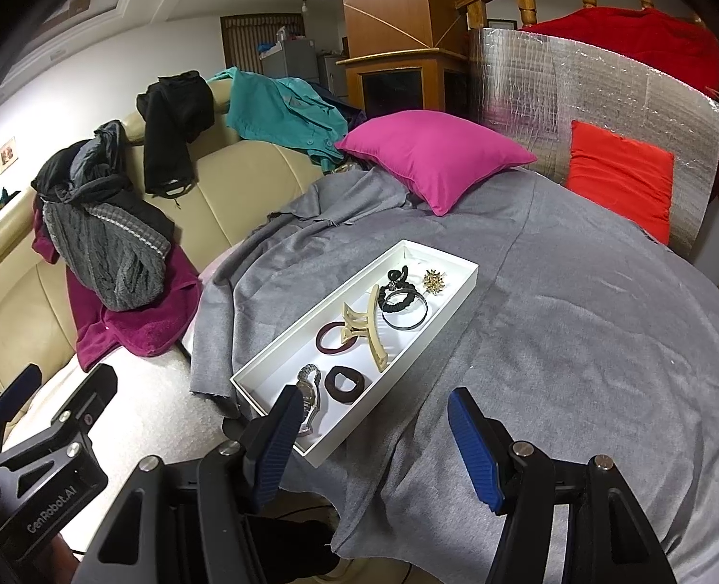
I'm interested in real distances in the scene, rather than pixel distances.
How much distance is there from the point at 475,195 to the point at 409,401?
55.8 cm

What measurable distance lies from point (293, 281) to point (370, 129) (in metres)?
0.459

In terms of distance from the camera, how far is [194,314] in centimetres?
52.1

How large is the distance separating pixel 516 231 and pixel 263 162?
2.105 ft

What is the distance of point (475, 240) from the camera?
53.6 centimetres

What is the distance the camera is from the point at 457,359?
329 millimetres

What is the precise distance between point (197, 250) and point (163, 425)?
393mm

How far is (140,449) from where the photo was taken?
0.933 ft

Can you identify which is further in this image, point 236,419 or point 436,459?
point 236,419

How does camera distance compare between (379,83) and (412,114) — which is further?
(379,83)

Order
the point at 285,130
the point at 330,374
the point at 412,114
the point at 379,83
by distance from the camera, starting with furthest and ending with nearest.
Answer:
the point at 379,83 → the point at 285,130 → the point at 412,114 → the point at 330,374

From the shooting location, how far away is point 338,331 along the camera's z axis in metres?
0.390

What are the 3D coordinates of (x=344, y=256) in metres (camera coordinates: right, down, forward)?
(-0.028, -0.066, 0.537)

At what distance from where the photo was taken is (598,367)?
27.7cm

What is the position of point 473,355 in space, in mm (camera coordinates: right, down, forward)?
(137, 76, 330)

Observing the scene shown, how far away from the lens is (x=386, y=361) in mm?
329

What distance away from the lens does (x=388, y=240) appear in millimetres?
550

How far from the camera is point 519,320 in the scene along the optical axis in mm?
372

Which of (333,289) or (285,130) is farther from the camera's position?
(285,130)

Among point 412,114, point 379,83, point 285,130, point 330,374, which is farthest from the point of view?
point 379,83

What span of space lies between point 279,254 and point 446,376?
0.404m

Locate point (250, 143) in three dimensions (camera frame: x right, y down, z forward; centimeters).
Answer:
(-30.4, -41.5, 70.0)

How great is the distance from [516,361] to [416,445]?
16.2 centimetres
